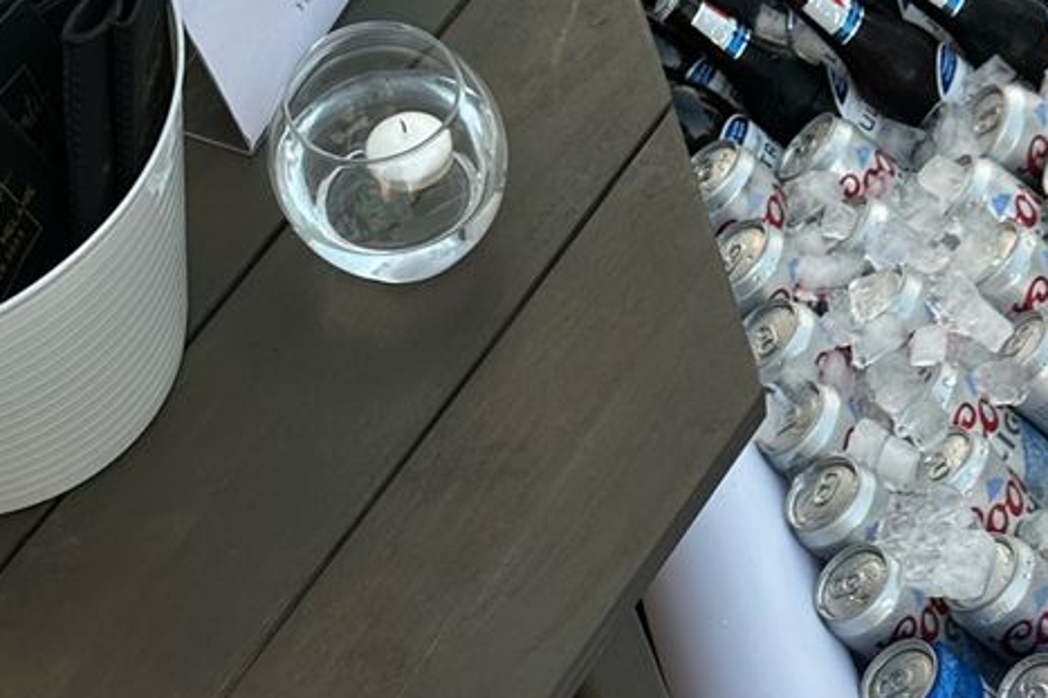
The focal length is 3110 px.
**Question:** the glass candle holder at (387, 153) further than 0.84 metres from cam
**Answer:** Yes

